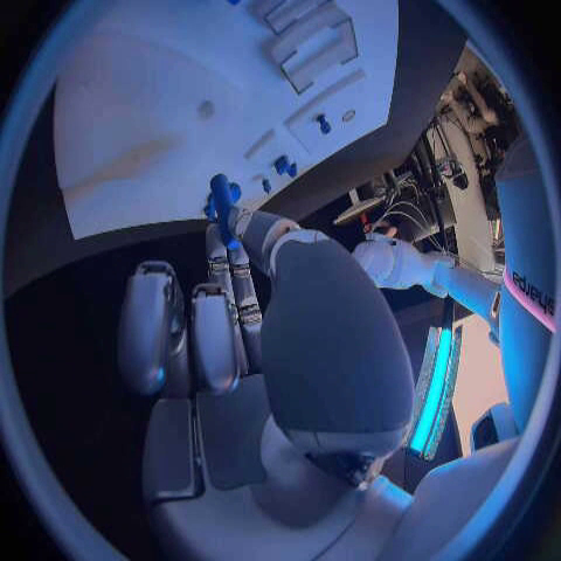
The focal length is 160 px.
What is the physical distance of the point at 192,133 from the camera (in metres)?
0.12

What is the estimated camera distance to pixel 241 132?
15.1cm

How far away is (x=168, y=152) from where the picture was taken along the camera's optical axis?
0.398 feet

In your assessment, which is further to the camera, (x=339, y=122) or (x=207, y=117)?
(x=339, y=122)

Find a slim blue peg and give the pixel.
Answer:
(220, 202)

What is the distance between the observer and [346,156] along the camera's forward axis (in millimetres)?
304

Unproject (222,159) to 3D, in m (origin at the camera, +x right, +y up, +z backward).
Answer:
(-0.071, 0.127, -0.178)

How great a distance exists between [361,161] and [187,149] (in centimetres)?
43.3

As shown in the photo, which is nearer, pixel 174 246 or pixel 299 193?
pixel 174 246

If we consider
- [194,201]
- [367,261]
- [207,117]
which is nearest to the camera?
[207,117]

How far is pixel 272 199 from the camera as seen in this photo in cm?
38.7

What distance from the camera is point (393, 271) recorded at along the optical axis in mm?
333

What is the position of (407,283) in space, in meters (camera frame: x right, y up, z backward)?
(0.352, -0.008, -0.341)

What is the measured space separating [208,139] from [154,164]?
0.06 meters

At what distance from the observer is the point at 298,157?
244 millimetres

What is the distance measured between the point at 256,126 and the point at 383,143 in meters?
0.34

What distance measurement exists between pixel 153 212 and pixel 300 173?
0.946 feet

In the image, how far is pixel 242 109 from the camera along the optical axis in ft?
0.40
